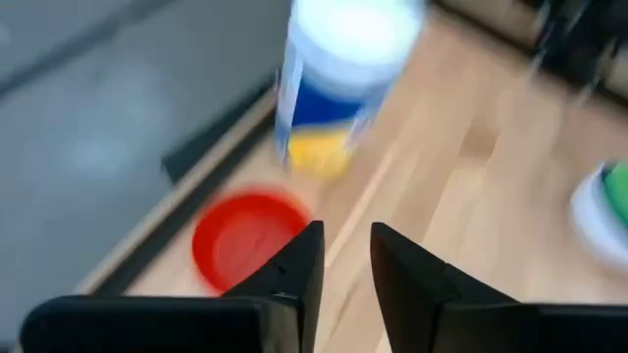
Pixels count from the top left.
EE-frame delta to the red bowl at (245, 240): 9 centimeters to the left, 13 centimeters down and 21 centimeters forward
